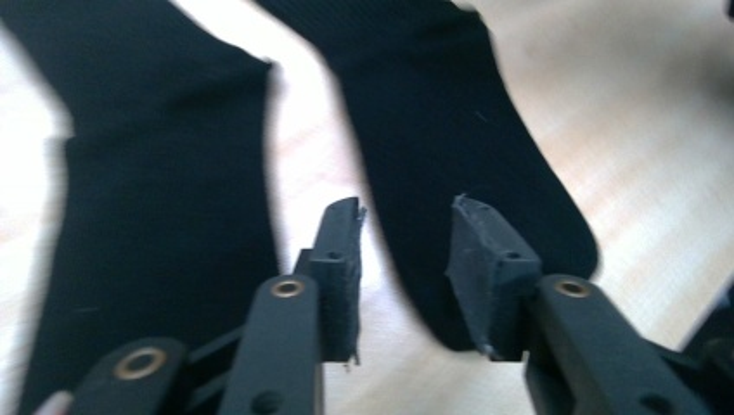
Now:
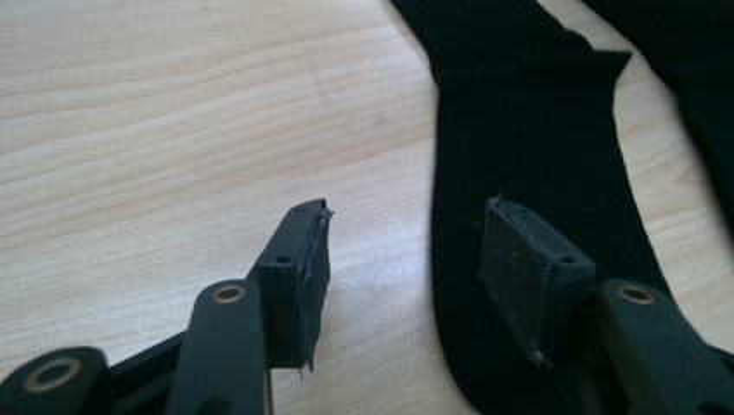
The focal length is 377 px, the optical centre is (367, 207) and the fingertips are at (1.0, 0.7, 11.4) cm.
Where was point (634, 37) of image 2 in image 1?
[301, 30]
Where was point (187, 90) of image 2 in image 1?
out of view
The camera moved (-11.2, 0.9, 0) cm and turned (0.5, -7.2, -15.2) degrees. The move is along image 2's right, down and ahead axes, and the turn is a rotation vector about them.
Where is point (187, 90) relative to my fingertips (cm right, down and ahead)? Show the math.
In image 1: out of view, so can't triangulate
Depth ≈ 16.6 cm
Right of the camera = (x - centre x) × depth / focal length = (187 - 367) × 16.6 / 377 = -7.9 cm
Down from the camera = (y - centre y) × depth / focal length = (90 - 207) × 16.6 / 377 = -5.2 cm
From the fingertips = (right, down, depth) - fingertips = (-7.9, -5.2, 16.6) - (1.0, 0.7, 11.4) = (-8.9, -5.9, 5.2) cm
Would closing now pinch that exact spot? no
